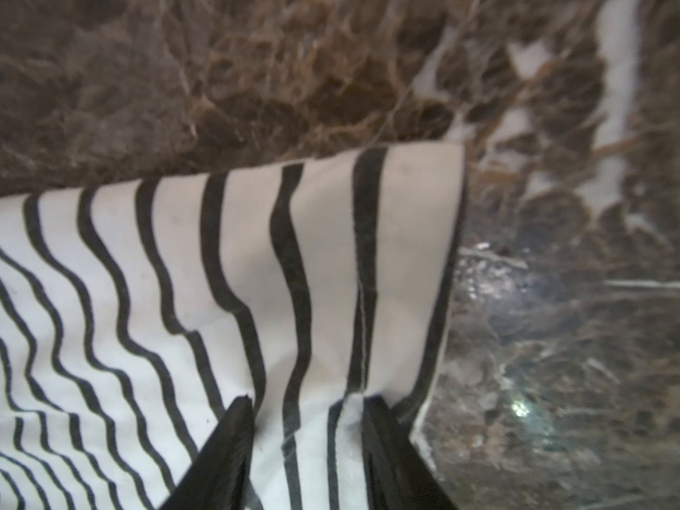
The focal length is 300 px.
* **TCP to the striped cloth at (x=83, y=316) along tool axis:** 0.014m.
